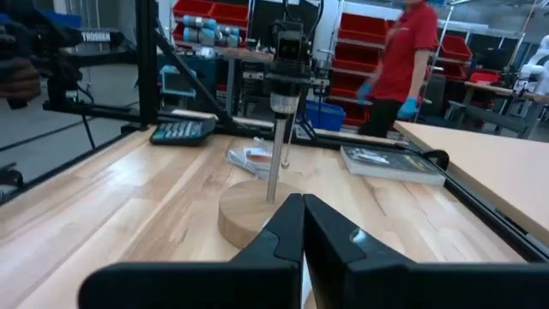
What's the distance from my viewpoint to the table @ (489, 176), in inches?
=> 26 in
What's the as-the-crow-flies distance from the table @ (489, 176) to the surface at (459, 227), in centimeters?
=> 29 cm
